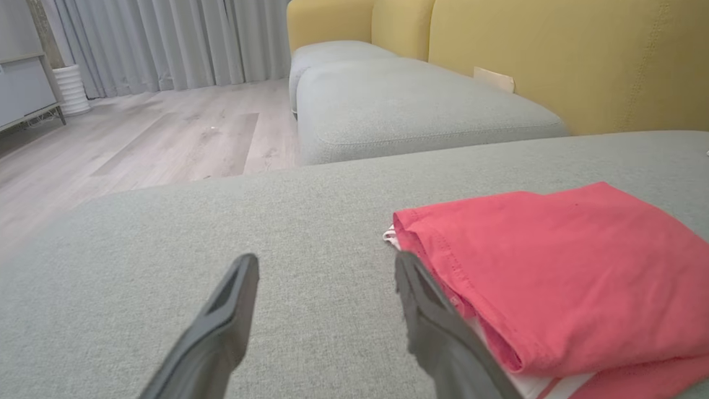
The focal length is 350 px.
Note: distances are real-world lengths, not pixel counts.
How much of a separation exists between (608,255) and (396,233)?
0.468 feet

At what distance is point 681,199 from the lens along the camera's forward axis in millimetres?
357

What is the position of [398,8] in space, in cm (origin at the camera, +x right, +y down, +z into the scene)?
(23.3, -101.9, 199.2)

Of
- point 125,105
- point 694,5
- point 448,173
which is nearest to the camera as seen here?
point 448,173

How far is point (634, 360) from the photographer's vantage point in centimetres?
18.6

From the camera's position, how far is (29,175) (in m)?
1.587

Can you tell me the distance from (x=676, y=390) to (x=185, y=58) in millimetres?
4028

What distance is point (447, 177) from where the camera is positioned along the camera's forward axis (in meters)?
0.418

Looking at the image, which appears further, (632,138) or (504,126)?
(504,126)

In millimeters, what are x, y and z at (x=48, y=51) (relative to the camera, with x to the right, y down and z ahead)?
(-2387, -1170, 2594)

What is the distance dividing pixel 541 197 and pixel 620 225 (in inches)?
2.25

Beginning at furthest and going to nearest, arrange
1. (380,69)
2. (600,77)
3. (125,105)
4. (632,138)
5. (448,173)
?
(125,105)
(380,69)
(600,77)
(632,138)
(448,173)

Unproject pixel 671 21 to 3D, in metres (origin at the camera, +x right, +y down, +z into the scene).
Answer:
(0.539, -0.304, 0.642)

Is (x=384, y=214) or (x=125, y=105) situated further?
(x=125, y=105)

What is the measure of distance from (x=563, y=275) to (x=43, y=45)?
3680 mm

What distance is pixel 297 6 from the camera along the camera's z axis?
270.2cm

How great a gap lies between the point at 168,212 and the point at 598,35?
85.9 centimetres

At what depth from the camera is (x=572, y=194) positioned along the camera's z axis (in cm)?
30.7

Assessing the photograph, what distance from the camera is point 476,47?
124.8cm

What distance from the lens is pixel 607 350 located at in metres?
0.183

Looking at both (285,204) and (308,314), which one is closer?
(308,314)

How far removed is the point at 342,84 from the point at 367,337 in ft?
3.168

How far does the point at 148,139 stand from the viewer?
201.4cm
